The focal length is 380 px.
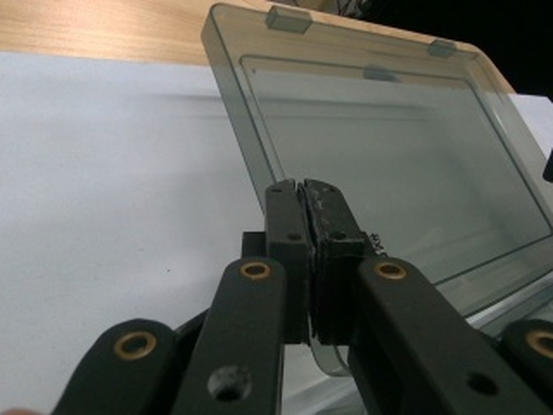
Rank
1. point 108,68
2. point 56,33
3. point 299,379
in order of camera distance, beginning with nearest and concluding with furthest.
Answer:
1. point 299,379
2. point 108,68
3. point 56,33

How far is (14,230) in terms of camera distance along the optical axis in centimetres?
11.0

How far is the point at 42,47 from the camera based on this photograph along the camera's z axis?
174 mm

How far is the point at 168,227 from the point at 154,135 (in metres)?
0.042

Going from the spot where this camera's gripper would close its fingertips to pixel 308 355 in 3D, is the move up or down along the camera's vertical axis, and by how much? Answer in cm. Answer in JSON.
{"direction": "down", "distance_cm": 4.7}

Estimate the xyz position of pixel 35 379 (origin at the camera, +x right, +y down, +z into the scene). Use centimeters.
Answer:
(-6.4, 4.5, 9.5)

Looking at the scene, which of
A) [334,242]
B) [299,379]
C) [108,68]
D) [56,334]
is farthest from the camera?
[108,68]

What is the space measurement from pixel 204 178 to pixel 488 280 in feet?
0.486

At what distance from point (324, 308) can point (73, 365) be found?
0.072 metres

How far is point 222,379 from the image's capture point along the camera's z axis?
49mm

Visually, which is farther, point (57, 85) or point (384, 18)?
point (384, 18)

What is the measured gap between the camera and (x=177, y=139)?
0.514 ft

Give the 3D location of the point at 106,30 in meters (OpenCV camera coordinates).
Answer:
(-0.093, -0.096, 0.199)

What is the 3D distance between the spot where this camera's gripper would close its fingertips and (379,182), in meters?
0.100

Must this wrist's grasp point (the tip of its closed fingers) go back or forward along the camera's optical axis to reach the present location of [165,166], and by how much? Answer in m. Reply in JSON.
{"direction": "forward", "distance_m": 0.035}

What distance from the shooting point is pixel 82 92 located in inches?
5.73

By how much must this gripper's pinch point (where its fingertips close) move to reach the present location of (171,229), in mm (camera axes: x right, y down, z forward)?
(-43, 6, 23)

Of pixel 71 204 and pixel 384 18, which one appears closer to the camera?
pixel 71 204

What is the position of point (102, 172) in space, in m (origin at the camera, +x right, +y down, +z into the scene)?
(-0.063, -0.013, 0.133)

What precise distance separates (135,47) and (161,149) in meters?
0.090

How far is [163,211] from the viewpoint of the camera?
0.449 feet

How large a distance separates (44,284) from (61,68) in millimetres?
90

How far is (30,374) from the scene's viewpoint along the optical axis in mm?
95

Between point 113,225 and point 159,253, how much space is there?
0.018 m

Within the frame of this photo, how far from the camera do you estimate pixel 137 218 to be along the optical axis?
5.15 inches

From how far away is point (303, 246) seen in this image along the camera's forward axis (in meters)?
0.080
